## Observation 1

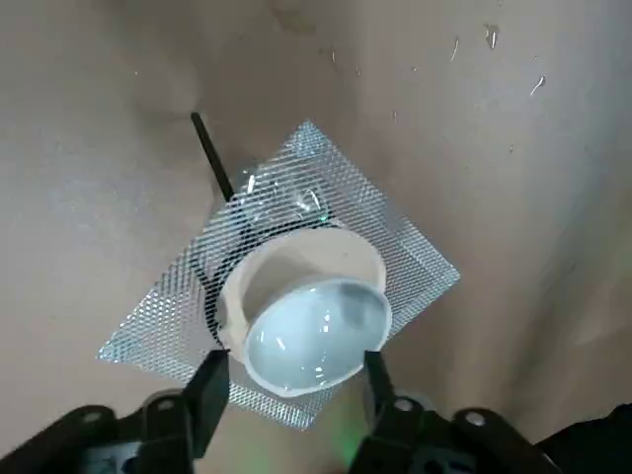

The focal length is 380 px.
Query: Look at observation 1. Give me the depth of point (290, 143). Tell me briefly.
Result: I'd say 137 millimetres.
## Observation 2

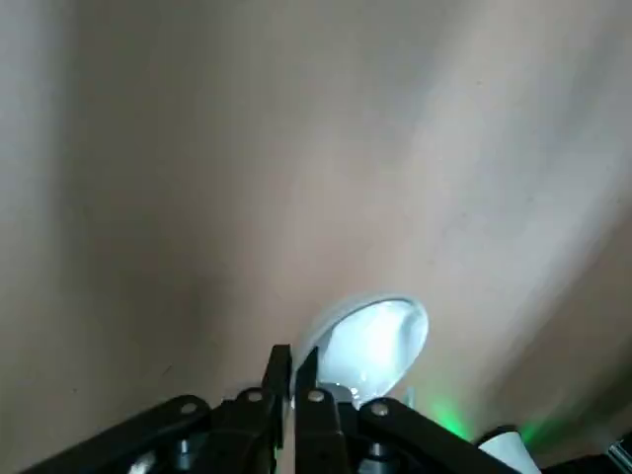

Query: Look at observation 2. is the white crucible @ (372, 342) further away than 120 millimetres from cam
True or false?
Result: true
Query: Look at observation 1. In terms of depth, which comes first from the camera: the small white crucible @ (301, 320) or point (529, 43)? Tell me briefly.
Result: It's the small white crucible @ (301, 320).
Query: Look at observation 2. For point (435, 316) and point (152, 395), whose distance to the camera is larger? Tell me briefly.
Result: Point (435, 316).
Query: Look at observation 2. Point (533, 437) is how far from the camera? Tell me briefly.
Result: Roughly 875 millimetres.
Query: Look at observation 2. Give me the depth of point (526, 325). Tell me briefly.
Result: Close to 590 millimetres.
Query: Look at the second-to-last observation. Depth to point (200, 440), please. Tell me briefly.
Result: Roughly 114 millimetres.
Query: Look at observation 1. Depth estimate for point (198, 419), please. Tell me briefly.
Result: Looks like 112 millimetres.
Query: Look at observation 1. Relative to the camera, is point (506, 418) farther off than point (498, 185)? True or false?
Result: true
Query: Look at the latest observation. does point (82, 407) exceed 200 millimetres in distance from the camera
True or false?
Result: true
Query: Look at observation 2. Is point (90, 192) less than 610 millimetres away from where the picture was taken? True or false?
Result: true
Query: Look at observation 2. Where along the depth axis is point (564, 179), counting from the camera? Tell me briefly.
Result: It's 438 millimetres away.
